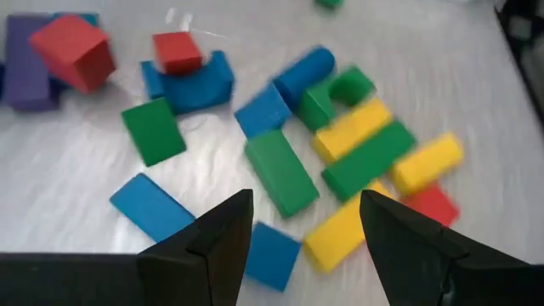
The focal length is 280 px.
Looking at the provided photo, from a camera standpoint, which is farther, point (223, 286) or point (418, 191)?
point (418, 191)

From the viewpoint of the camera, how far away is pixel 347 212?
19.1 cm

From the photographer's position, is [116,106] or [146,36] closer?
[116,106]

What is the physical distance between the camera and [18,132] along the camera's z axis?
17.7 cm

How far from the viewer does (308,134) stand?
230mm

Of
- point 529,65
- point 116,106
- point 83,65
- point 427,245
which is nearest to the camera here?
point 427,245

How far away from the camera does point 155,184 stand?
0.171m

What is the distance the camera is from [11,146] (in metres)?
0.173

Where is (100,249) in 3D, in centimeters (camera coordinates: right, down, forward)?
(-10.3, 5.5, 16.1)

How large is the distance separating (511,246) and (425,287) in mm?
238

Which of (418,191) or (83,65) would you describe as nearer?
(83,65)

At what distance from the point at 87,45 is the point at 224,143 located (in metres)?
0.105

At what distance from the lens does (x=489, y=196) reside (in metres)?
0.249

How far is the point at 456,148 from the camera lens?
24.1 cm

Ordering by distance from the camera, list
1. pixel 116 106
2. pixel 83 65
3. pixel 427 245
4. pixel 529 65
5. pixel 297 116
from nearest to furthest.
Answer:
pixel 427 245
pixel 83 65
pixel 116 106
pixel 297 116
pixel 529 65

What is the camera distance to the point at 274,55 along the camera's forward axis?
0.259 m

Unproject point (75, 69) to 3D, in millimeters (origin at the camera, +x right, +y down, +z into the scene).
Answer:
(-120, -52, 163)

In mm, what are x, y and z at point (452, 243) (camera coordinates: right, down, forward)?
(42, 21, 64)

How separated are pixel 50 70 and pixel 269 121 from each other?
0.494 ft

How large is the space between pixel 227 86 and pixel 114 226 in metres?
0.119

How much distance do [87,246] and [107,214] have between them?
2.0 centimetres

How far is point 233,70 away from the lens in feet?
0.789

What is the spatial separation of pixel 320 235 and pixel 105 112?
0.571 ft
